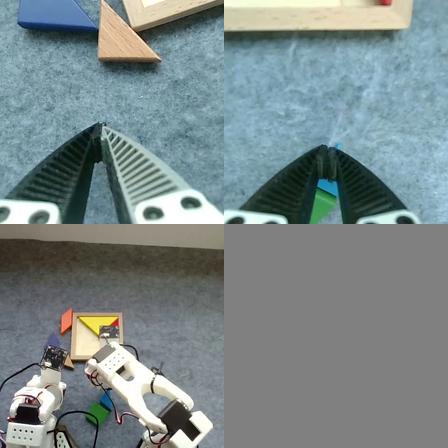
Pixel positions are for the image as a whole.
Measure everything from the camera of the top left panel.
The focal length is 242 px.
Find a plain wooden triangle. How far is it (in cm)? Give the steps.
Position in the image: (119, 40)
Edge pixels: (100, 60), (131, 29)
Span in the image = √((131 − 100)² + (60 − 29)²) = 44 px
Real span ≈ 2.3 cm
Distance = focal length × real span / span in the image = 242 × 2.3 / 44 = 12.6 cm
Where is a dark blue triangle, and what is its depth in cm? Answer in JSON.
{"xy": [49, 1], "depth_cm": 13.7}
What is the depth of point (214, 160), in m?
0.127
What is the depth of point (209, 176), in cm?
12.6
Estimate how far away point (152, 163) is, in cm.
9.4
